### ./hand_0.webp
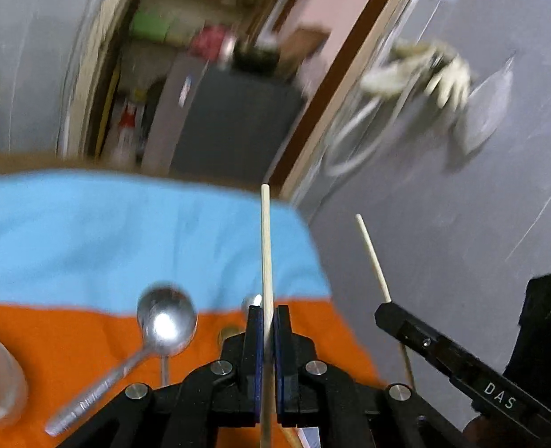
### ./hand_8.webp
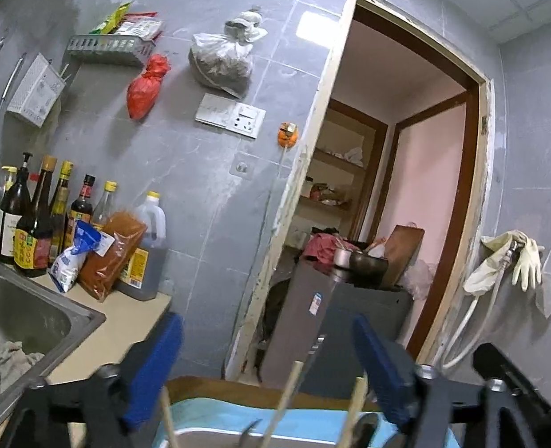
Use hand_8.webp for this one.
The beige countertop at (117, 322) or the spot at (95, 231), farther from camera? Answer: The spot at (95, 231) is further away.
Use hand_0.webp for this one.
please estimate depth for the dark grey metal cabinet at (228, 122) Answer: Approximately 41.3 inches.
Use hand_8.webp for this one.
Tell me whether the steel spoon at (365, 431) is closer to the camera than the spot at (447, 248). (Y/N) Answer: Y
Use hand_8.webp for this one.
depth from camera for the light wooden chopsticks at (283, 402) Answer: Somewhere near 6.1 inches.
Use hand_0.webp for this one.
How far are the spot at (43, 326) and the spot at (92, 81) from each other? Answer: I'd say 22.7 inches.
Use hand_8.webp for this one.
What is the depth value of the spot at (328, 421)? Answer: It's about 12.5 inches away.
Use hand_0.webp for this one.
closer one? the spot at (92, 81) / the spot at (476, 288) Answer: It's the spot at (92, 81).
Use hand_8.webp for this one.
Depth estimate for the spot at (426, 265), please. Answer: Roughly 44.1 inches.
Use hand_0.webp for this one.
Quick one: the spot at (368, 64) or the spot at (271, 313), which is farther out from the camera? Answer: That would be the spot at (368, 64).
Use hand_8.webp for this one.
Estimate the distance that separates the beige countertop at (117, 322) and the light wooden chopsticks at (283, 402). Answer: Around 16.4 inches, point to point.
